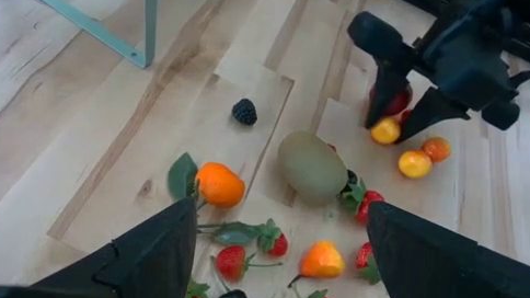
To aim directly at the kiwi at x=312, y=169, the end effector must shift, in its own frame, down.
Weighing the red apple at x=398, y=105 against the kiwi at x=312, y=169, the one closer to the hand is the kiwi.
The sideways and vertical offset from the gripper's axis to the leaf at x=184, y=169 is 7.1 cm left and 6.8 cm down.
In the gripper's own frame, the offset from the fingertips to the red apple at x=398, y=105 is 14.9 cm right, 2.8 cm down and 28.4 cm forward.
